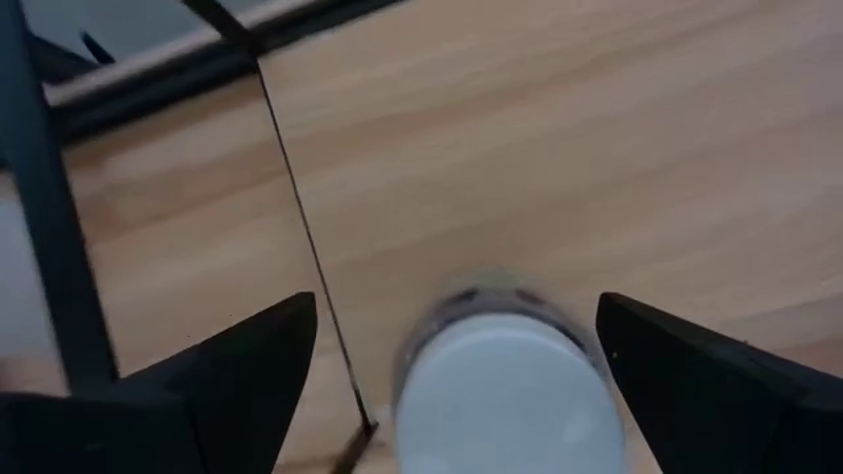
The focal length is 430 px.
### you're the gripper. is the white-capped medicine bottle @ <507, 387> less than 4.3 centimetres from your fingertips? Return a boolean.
true

